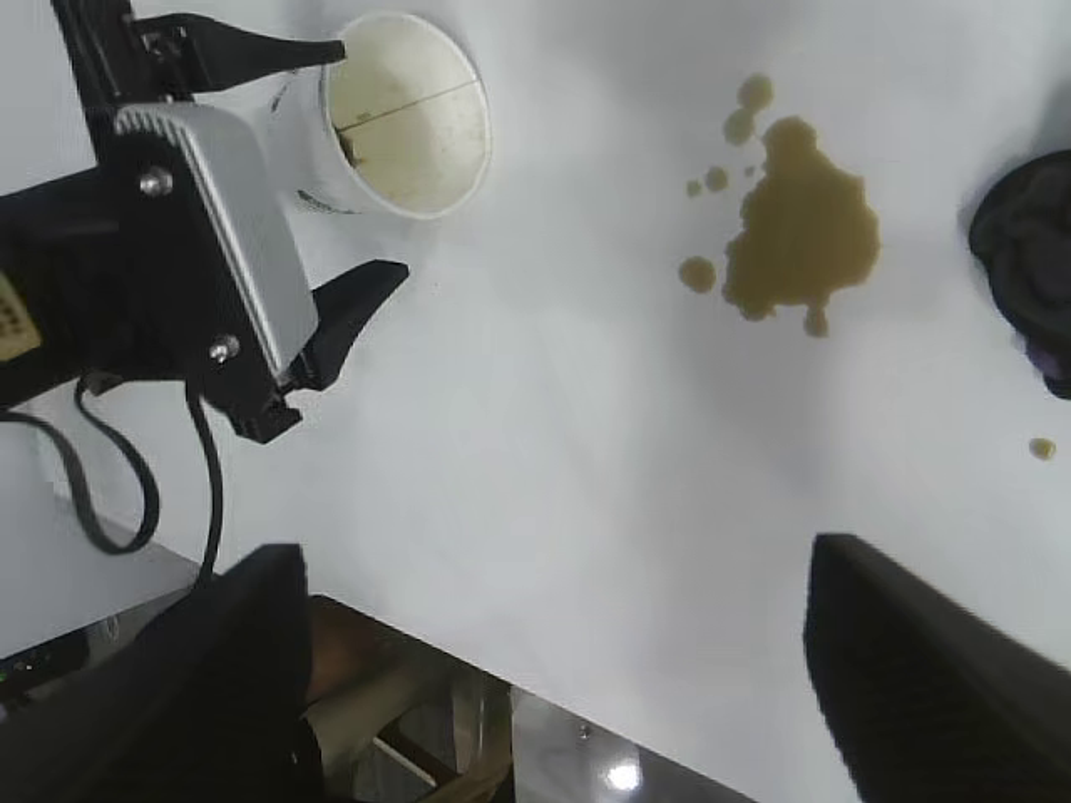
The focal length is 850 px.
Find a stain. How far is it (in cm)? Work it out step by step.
Position in the image: (809, 243)
Endpoints: (742, 208), (879, 252)
Span in the image = sqrt((879 - 742)^2 + (252 - 208)^2) = 144 px
Physical span: about 5.3 cm
Depth = focal length * physical span / span in the image = 850 * 5.3 / 144 = 31.3 cm
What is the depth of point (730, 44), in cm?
32.3
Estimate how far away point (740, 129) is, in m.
0.33
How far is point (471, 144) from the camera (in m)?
0.41
